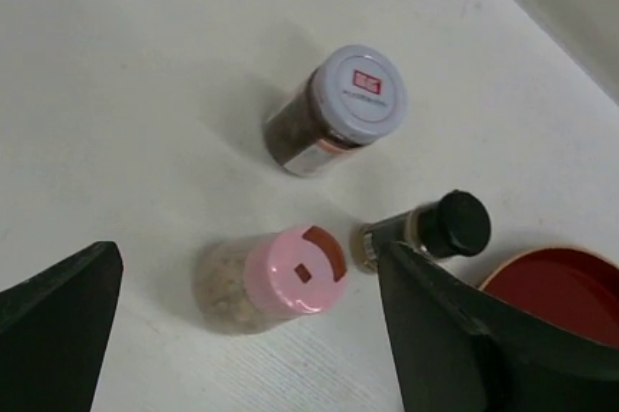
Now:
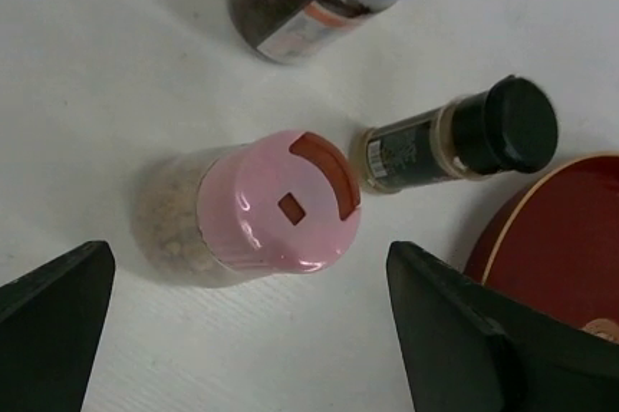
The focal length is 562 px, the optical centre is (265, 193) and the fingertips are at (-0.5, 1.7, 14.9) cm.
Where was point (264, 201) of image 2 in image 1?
[286, 268]
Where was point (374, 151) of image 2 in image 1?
[367, 240]
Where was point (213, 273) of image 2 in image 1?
[248, 324]
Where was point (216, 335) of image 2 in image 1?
[250, 371]
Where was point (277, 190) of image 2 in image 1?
[294, 261]
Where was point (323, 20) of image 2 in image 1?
[328, 150]
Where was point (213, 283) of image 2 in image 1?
[248, 331]
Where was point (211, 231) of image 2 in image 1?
[251, 287]
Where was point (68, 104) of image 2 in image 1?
[152, 203]
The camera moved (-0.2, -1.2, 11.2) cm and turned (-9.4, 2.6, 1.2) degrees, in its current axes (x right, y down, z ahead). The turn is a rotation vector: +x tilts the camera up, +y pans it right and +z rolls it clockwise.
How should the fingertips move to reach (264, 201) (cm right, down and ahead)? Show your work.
Same point in image 1: (286, 268)
Lens distortion: small
Without the rotation = (286, 268) rotated by (9.4, -2.6, -1.2) degrees = (261, 175)
Shift in y = 175 - 201 = -26 px
Pixels from centre = 175 - 193 = -18 px
Depth = (focal length × move down - pixels from centre × move ahead) / shift = (562 × (-1.2) - (-18) × 11.2) / (-26) = (-674.4 - (-201.6)) / (-26) = -472.8 / (-26) = 18.2 cm
Right of the camera = (x - centre x) × depth / focal length = (264 - 265) × 18.2 / 562 = 0.0 cm
Down from the camera = (y - centre y) × depth / focal length = (201 - 193) × 18.2 / 562 = 0.3 cm
From the fingertips = (right, down, depth) - fingertips = (0.0, 0.3, 18.2) - (-0.5, 1.7, 14.9) = (0.5, -1.4, 3.3) cm
Between the fingers? no
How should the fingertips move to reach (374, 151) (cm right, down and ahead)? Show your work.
Same point in image 1: (367, 240)
Lens distortion: small
Without the rotation = (367, 240) rotated by (9.4, -2.6, -1.2) degrees = (341, 146)
Shift in x = 341 - 374 = -33 px
Pixels from centre = 341 - 265 = 76 px
Depth = (focal length × move right - pixels from centre × move ahead) / shift = (562 × (-0.2) - 76 × 11.2) / (-33) = (-112.4 - 851.2) / (-33) = -963.6 / (-33) = 29.2 cm
Right of the camera = (x - centre x) × depth / focal length = (374 - 265) × 29.2 / 562 = 5.7 cm
Down from the camera = (y - centre y) × depth / focal length = (151 - 193) × 29.2 / 562 = -2.2 cm
From the fingertips = (right, down, depth) - fingertips = (5.7, -2.2, 29.2) - (-0.5, 1.7, 14.9) = (6.2, -3.9, 14.3) cm
Between the fingers? no
